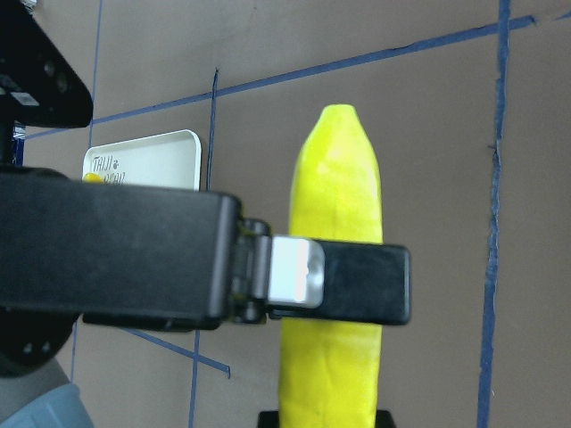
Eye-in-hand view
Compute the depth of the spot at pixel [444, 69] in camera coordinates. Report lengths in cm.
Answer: 40.2 centimeters
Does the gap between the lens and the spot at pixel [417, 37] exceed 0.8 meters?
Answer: no
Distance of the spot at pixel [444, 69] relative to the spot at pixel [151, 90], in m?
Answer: 0.524 meters
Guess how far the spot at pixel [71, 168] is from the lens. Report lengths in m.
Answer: 0.927 meters
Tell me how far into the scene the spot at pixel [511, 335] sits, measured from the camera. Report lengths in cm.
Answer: 35.2 centimeters
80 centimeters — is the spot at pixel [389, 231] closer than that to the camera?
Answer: yes
